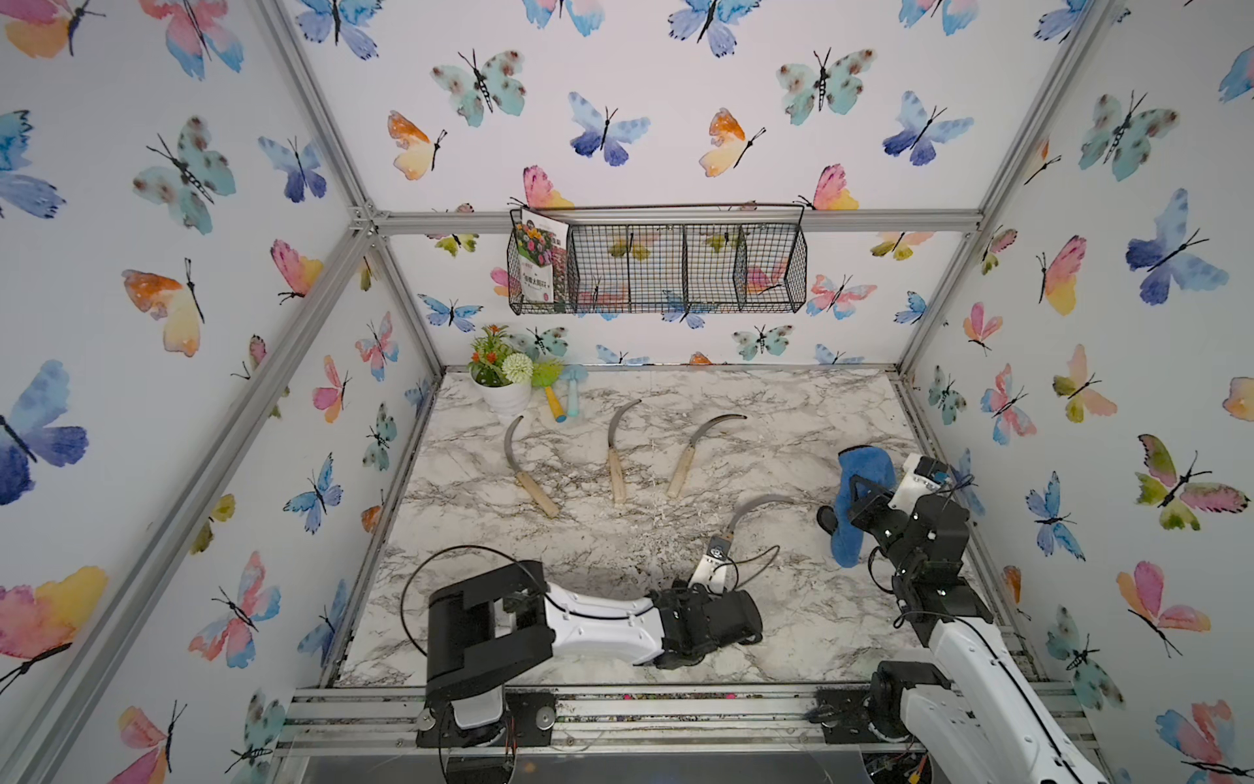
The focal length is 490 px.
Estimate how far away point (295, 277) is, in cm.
80.2
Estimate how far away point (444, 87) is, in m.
0.795
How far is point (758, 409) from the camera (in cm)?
115.2
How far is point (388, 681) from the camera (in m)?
0.794
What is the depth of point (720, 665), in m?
0.808
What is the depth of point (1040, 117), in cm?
79.9
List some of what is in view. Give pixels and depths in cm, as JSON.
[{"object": "potted artificial plant", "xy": [501, 374], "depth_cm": 102.9}, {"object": "black wire basket", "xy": [666, 257], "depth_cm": 98.7}, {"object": "green yellow toy brush", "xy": [545, 375], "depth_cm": 119.8}, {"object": "colourful booklet in basket", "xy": [539, 234], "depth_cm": 88.6}]
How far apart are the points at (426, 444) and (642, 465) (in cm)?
48.1
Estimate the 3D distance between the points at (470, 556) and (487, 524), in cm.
7.0
